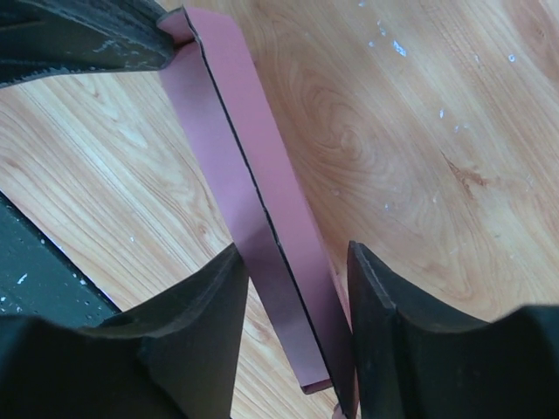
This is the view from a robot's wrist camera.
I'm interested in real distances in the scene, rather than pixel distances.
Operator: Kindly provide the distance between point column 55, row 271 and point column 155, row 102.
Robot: 116 millimeters.
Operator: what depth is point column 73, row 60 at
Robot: 93 millimeters.
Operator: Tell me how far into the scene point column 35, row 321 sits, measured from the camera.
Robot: 36 millimeters.
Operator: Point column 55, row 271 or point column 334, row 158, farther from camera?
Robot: Point column 55, row 271.
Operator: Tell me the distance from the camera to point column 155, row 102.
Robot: 193 millimeters.
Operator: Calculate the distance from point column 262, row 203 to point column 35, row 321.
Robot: 83 millimeters.
